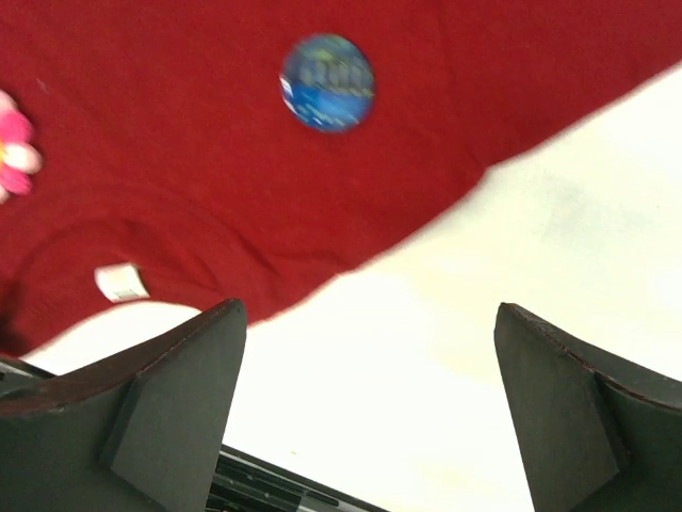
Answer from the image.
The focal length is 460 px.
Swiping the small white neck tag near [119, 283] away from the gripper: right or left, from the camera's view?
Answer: left
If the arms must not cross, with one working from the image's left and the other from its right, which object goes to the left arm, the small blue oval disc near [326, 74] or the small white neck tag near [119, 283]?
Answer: the small white neck tag
